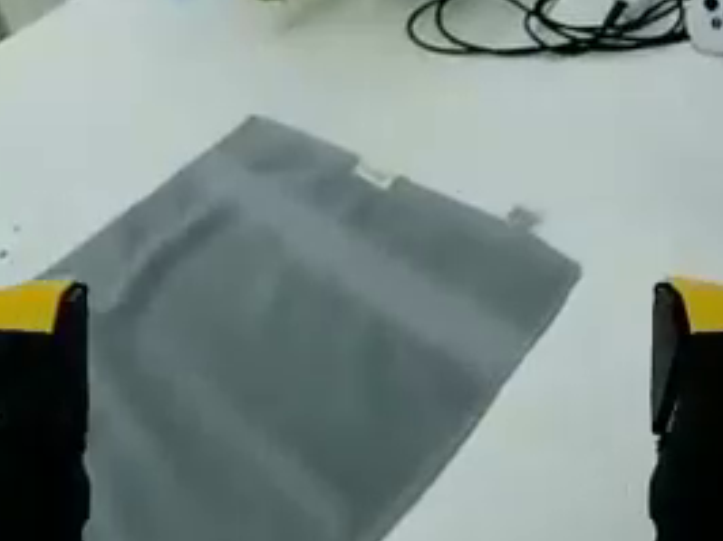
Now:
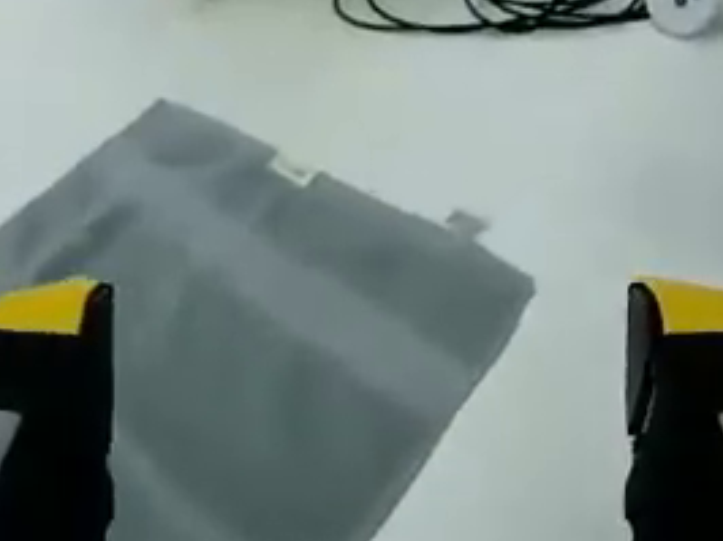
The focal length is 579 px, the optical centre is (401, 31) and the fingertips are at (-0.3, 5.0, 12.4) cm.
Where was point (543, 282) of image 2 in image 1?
[588, 267]
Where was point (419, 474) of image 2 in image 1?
[476, 427]
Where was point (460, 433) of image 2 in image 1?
[512, 392]
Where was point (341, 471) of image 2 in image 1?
[410, 425]
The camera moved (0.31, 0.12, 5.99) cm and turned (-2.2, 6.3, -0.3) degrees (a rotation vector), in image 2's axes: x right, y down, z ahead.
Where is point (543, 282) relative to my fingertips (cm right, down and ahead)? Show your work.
Match in image 1: (588, 267)
Lens distortion: too large to triangulate
Estimated depth: about 28.4 cm
Right of the camera: about 7.6 cm
Down from the camera: about 13.4 cm
Offset = (right, down, depth) - fingertips = (7.6, 13.4, 28.4) - (-0.3, 5.0, 12.4) = (7.9, 8.4, 16.0) cm
Between the fingers? no
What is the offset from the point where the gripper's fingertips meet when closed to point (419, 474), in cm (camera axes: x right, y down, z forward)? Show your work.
Match in image 1: (476, 427)
Lens distortion: too large to triangulate
Estimated depth: about 20.3 cm
Right of the camera: about 0.8 cm
Down from the camera: about 19.8 cm
Offset = (right, down, depth) - fingertips = (0.8, 19.8, 20.3) - (-0.3, 5.0, 12.4) = (1.1, 14.8, 7.9) cm
Between the fingers? no
